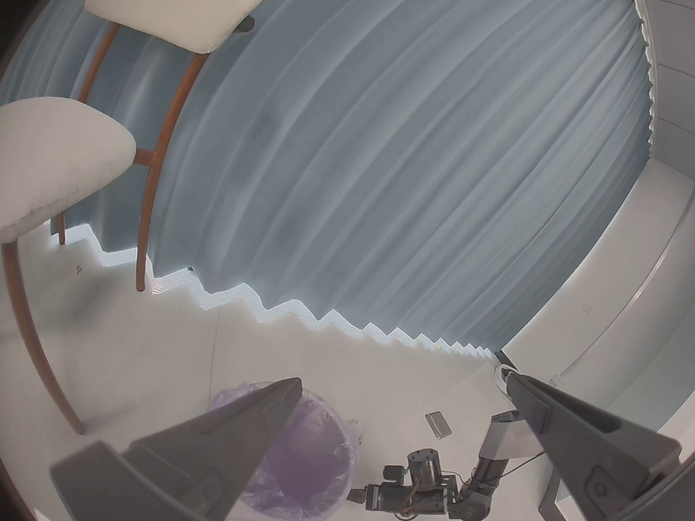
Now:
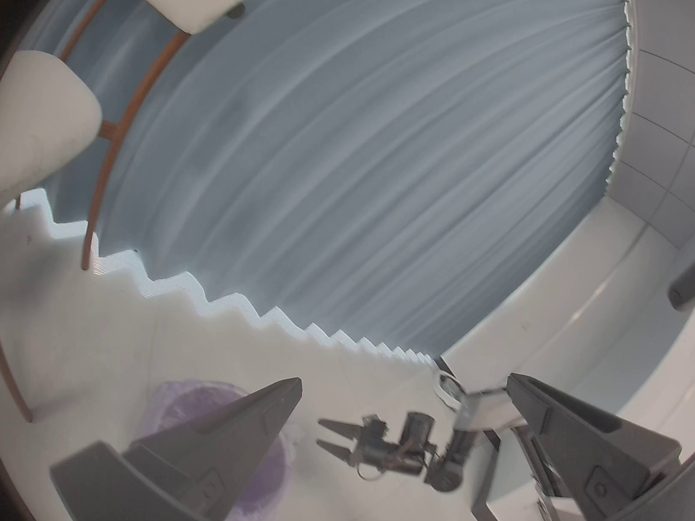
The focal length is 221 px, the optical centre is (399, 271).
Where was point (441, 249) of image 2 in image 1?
[491, 234]
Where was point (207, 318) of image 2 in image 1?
[265, 325]
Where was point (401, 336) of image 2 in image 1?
[458, 329]
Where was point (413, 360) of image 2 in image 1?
[473, 355]
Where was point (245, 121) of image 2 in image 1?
[279, 130]
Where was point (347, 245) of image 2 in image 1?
[396, 241]
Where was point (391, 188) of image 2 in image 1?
[432, 176]
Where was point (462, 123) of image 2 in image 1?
[492, 100]
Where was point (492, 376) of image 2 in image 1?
[554, 368]
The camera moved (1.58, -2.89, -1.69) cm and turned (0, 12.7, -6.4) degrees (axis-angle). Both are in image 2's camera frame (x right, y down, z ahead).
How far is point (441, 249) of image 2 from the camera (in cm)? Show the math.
Match in image 1: (491, 234)
Lens distortion: small
Corrected for the turn = (491, 234) rotated by (0, -12.7, 6.4) degrees = (441, 244)
Shift in y = 244 − 249 = -5 px, too small to triangulate
Depth ≈ 110.9 cm
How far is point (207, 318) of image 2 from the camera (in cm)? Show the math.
Match in image 1: (265, 325)
Lens distortion: too large to triangulate
Depth ≈ 56.8 cm
